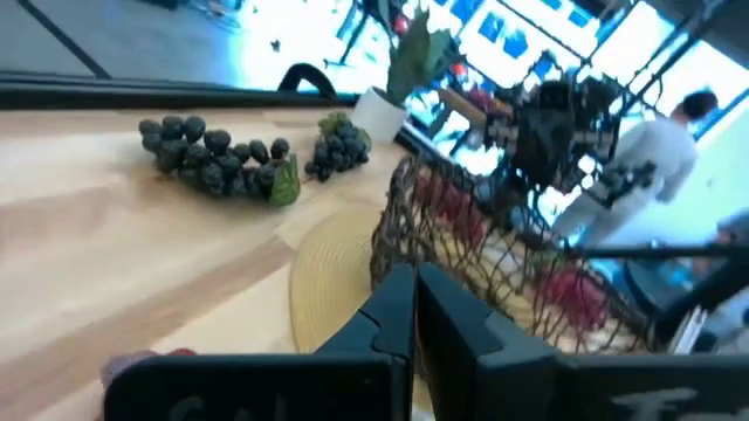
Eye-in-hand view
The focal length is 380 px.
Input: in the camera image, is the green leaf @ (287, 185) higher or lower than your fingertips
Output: higher
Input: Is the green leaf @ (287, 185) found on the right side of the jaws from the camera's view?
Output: no
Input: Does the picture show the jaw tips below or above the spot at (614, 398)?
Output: above
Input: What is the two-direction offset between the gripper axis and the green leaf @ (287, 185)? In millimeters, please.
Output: left by 99, down by 43
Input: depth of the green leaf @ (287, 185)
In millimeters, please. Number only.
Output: 366
